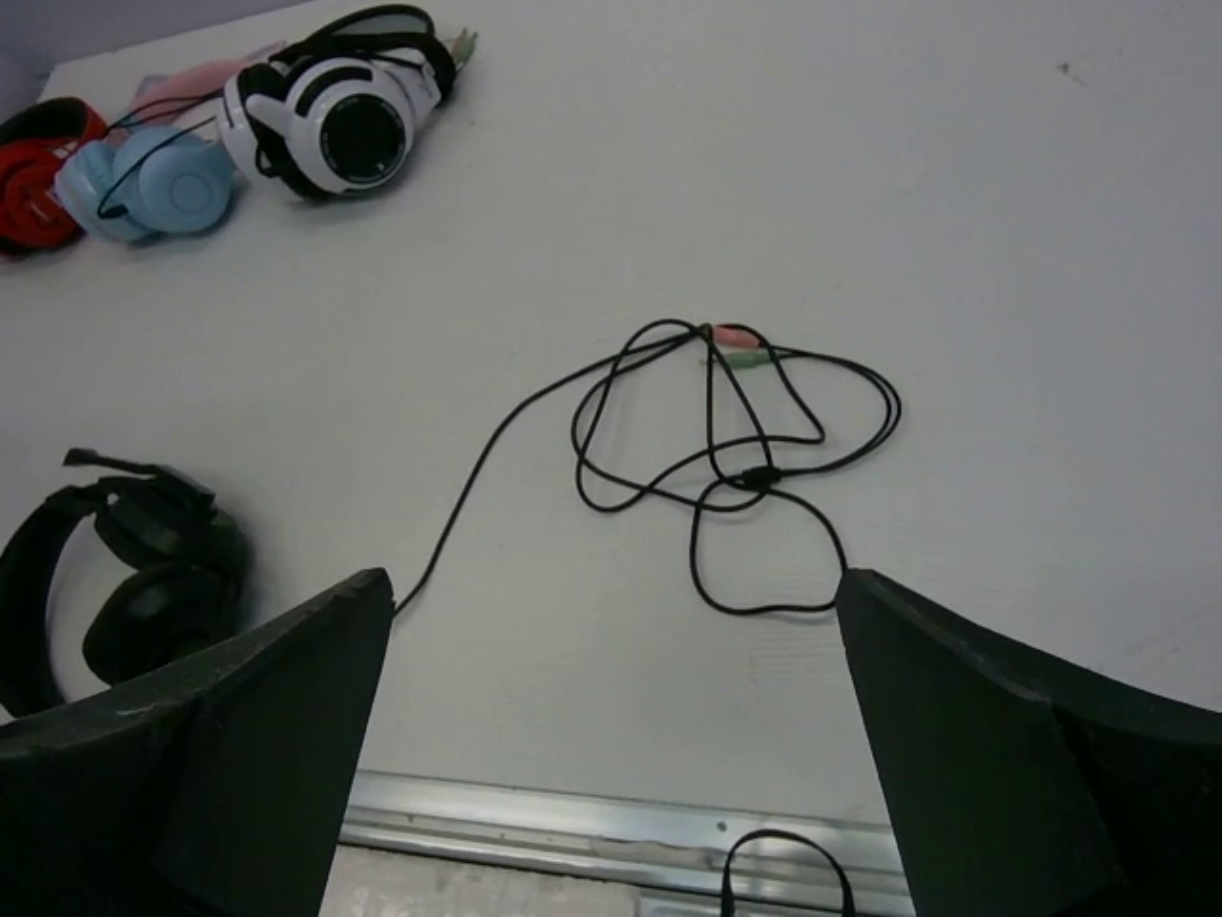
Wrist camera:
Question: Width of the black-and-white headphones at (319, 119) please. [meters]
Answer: 0.184 meters.

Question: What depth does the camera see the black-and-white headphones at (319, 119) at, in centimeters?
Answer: 52.9 centimeters.

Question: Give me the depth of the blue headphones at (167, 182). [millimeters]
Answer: 594 millimeters.

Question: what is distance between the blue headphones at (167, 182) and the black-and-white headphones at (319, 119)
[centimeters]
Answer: 16.3 centimeters.

